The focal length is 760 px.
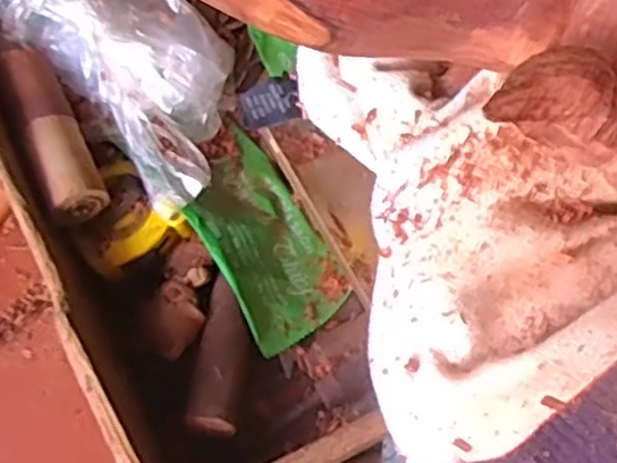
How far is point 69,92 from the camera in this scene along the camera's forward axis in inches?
15.93

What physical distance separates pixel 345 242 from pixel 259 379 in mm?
81

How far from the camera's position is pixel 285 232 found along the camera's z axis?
405 mm

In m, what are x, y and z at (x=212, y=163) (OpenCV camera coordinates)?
(-0.051, -0.036, 0.409)

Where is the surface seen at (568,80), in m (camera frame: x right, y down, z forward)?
(0.060, -0.035, 0.172)

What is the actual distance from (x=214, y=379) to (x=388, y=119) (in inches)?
5.74

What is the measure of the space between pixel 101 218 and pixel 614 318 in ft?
0.82

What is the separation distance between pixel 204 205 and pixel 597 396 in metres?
0.21

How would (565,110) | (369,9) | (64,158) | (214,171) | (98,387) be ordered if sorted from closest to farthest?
1. (565,110)
2. (369,9)
3. (98,387)
4. (64,158)
5. (214,171)

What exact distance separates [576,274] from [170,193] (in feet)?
0.66

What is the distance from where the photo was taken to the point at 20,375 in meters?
0.43

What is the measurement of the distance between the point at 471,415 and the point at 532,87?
0.13m

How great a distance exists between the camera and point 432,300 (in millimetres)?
259

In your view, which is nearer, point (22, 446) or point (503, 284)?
point (503, 284)

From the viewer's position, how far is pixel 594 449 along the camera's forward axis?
0.26 meters

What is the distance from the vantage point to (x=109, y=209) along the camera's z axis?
0.39 m

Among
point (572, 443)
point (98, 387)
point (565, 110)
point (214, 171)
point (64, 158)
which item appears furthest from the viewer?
point (214, 171)

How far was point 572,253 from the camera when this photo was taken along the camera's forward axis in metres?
0.27

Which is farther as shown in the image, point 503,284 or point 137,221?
point 137,221

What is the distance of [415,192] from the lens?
272mm

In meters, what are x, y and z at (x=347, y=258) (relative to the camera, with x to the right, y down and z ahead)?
(0.019, 0.013, 0.377)

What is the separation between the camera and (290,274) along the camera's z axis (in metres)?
0.40

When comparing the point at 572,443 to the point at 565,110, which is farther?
the point at 572,443
